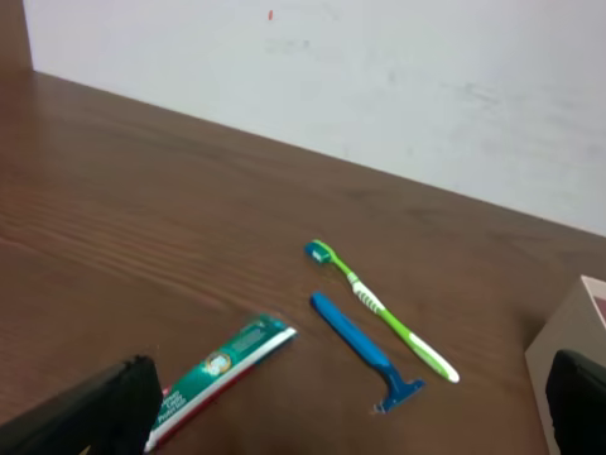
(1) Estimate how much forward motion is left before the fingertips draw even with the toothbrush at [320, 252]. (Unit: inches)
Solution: 10.9 inches
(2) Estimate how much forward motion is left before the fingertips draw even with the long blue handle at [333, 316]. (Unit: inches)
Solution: 7.6 inches
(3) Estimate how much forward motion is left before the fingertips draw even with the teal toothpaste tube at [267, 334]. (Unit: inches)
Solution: 6.4 inches
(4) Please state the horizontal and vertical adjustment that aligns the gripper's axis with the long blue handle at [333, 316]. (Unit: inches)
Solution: left 0.3 inches, down 5.3 inches
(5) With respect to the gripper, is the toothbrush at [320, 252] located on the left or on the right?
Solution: left
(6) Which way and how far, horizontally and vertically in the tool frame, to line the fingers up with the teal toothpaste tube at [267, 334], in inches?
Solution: left 2.2 inches, down 5.0 inches
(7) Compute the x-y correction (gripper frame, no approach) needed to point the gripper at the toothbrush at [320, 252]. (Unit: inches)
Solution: left 0.9 inches, down 4.9 inches
